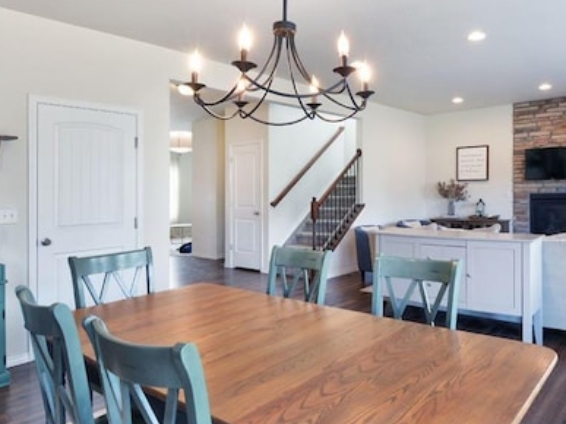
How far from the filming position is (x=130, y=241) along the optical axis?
4.51 m

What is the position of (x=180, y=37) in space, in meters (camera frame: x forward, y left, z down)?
(4.36, 0.87, -1.54)

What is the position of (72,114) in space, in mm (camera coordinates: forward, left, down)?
(4162, 1689, -789)

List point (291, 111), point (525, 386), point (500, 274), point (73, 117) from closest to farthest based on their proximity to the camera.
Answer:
point (525, 386) < point (500, 274) < point (73, 117) < point (291, 111)

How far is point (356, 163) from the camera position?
7215 mm

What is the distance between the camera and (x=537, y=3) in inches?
132

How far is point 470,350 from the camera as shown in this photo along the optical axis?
4.78 ft

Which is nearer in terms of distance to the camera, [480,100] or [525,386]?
[525,386]

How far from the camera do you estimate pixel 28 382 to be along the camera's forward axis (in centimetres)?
348

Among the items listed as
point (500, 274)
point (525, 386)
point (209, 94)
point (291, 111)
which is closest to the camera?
point (525, 386)

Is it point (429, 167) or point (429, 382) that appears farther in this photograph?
point (429, 167)

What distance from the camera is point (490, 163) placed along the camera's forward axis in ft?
25.5

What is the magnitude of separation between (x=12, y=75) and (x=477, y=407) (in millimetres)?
4043

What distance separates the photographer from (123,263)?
8.77 feet

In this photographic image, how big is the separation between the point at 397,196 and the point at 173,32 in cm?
483

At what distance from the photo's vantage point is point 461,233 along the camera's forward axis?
3.94 metres

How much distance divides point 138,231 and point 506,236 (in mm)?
3305

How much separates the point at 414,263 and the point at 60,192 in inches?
125

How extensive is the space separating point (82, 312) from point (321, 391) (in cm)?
137

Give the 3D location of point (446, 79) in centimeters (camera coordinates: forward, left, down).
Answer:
(579, -213, -171)

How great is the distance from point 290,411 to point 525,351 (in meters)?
0.83

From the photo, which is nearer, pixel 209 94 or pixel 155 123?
pixel 155 123

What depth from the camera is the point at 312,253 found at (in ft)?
8.10
